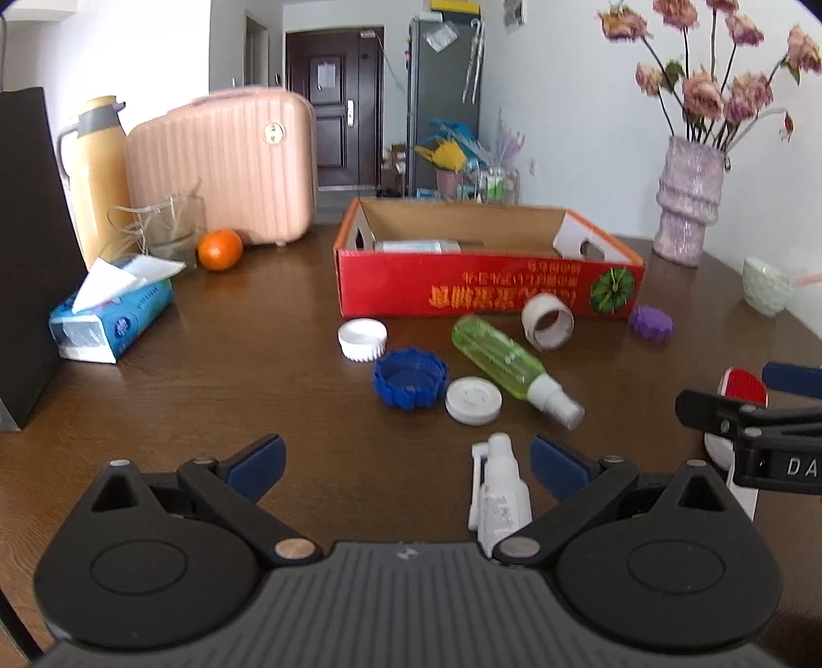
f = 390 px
If the camera turned toward the tissue pack and badly overshot, from which edge of the view would the tissue pack leave, right or left? right
Seen through the front of a slide of this image, which side holds the tissue pack, right or left? left
